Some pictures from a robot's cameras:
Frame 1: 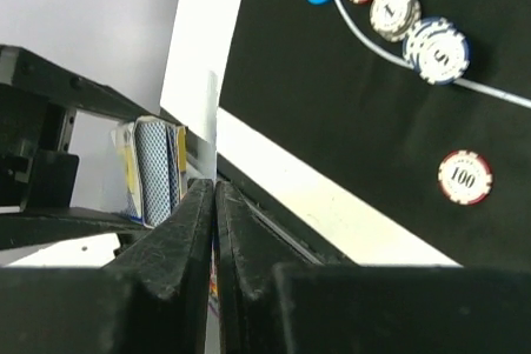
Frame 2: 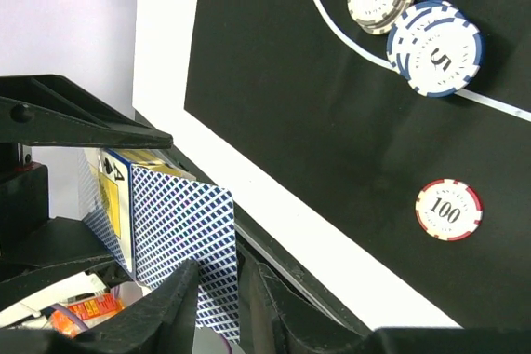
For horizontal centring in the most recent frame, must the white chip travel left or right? left
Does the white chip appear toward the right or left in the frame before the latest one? right
